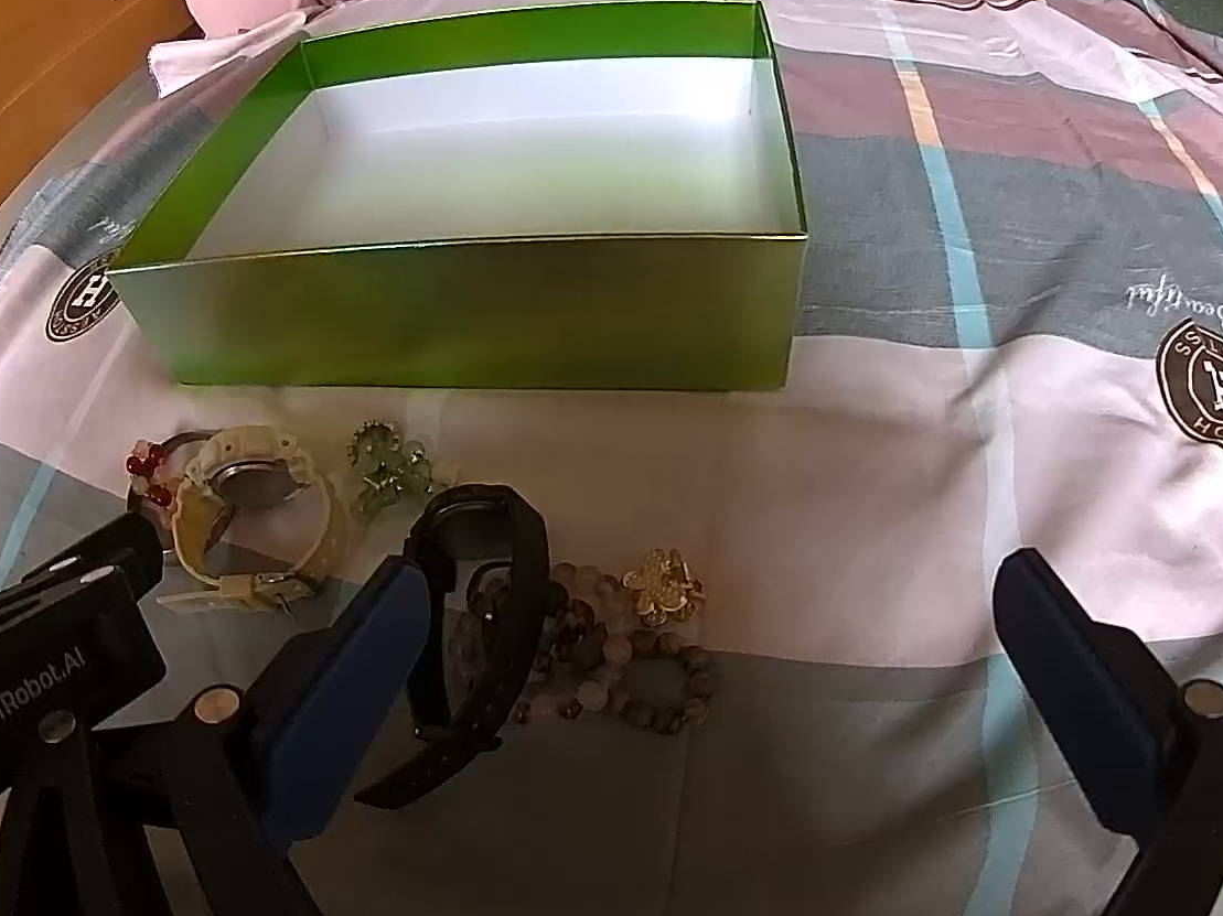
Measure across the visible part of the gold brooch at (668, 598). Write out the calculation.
Physical size ≈ 2.2 cm
Edge pixels: (642, 561), (684, 621)
Apparent size = √((684 - 642)² + (621 - 561)²) = 73 px
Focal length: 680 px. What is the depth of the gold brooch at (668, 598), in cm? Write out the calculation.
Depth = focal length · physical size / apparent size = 680 · 2.2 / 73 = 20.5 cm
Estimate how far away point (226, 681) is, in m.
0.165
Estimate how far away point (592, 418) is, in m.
0.239
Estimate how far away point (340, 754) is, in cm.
6.7
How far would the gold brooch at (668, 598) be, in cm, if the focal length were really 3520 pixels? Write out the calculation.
Depth = focal length · physical size / apparent size = 3520 · 2.2 / 73 = 106.1 cm
